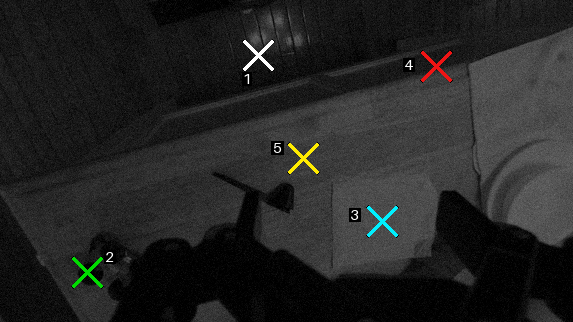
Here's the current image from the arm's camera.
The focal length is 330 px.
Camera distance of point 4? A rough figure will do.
~47 centimetres
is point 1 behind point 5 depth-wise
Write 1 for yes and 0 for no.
1
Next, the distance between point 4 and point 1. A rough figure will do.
~89 centimetres
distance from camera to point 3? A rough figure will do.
~49 centimetres
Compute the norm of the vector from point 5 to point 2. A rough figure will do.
~30 centimetres
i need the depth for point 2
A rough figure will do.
~39 centimetres
